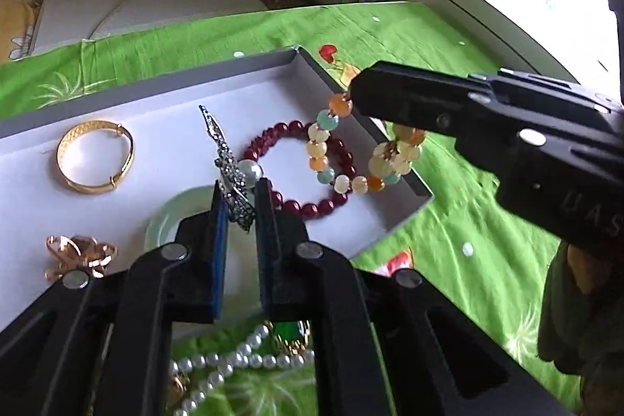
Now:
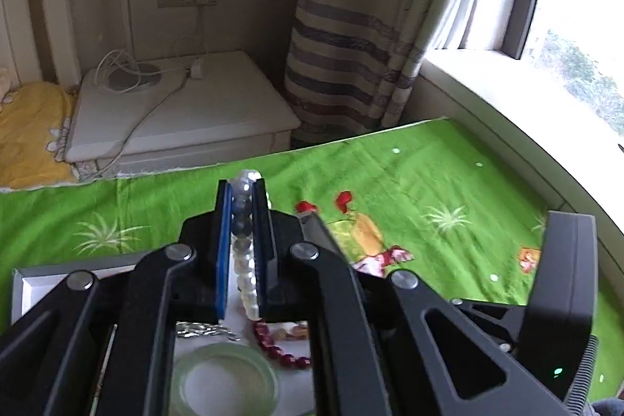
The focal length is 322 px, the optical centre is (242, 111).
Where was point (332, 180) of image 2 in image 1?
[313, 35]
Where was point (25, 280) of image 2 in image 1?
out of view
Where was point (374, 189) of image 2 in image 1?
[358, 45]
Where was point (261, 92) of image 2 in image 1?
out of view
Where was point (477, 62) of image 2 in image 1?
out of view
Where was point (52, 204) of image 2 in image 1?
[12, 73]
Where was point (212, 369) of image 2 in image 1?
hidden
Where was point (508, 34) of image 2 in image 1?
out of view
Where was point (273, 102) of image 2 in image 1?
out of view
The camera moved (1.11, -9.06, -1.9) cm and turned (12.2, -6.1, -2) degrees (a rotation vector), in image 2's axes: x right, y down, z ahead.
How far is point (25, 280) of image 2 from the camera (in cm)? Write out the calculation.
Match in image 1: out of view, so can't triangulate
Depth ≈ 20.9 cm
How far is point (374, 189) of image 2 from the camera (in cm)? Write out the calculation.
Match in image 1: (358, 45)
Lens distortion: too large to triangulate
Depth ≈ 35.6 cm
